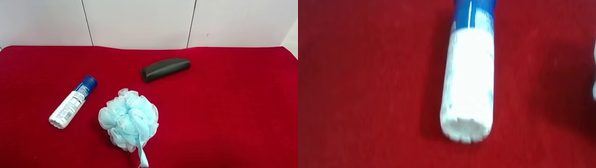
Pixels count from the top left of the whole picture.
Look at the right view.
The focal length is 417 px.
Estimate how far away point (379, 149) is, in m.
0.404
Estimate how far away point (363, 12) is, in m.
0.492
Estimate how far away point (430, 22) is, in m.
0.489
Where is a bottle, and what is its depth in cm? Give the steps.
Position in the image: (467, 67)
Endpoints: (446, 61), (494, 62)
Span in the image = √((494 - 446)² + (62 - 61)²) = 48 px
Real span ≈ 4.8 cm
Depth = focal length × real span / span in the image = 417 × 4.8 / 48 = 41.7 cm
